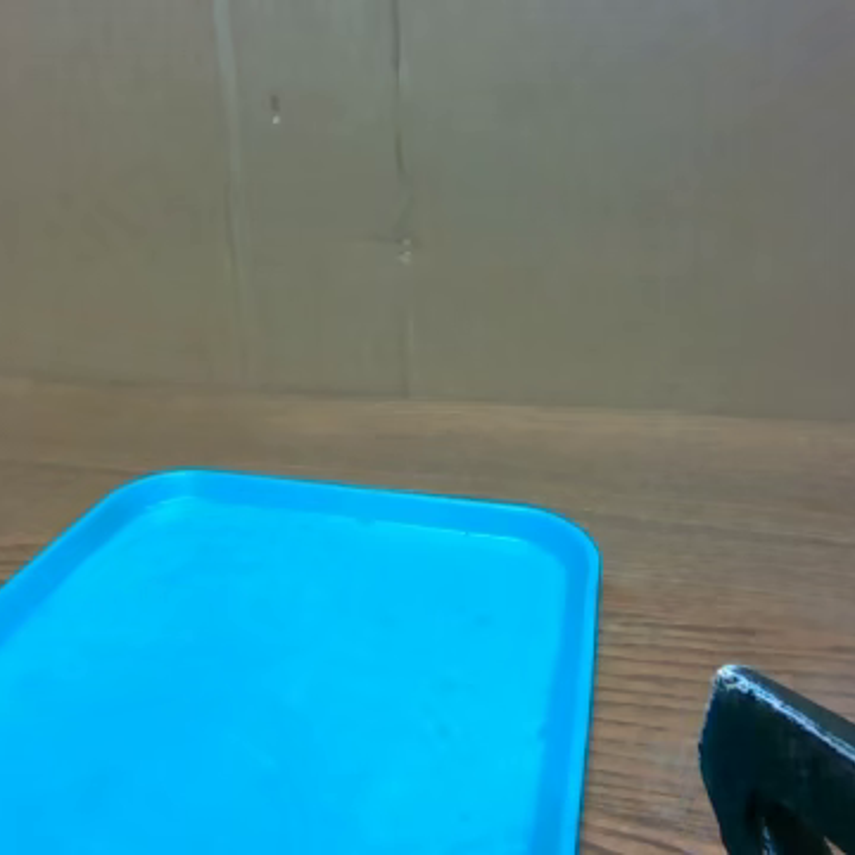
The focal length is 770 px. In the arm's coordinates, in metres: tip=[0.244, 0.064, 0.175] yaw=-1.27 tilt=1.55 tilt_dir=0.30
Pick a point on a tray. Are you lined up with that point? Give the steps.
Tray: pixel (276, 666)
Spot straight below the gripper: below the image
Offset right in the image ≈ -0.039 m
Offset up in the image ≈ 0.208 m
Image right, in the arm's axes = (cos(yaw), sin(yaw)) = (cos(-1.27), sin(-1.27)) = (0.296, -0.955)
Image up, in the arm's axes = (-sin(yaw), cos(yaw)) = (0.955, 0.296)
Move = offset right * image right + offset up * image up = -0.039 * (0.296, -0.955) + 0.208 * (0.955, 0.296) = (0.187, 0.099) m
Target = tip + move = (0.244, 0.064) + (0.187, 0.099) = (0.431, 0.163) m
Length of the move = sqrt(0.187^2 + 0.099^2) = 0.212 m
Lined up (within 0.02 m)? 0.212 >= 0.02, so no
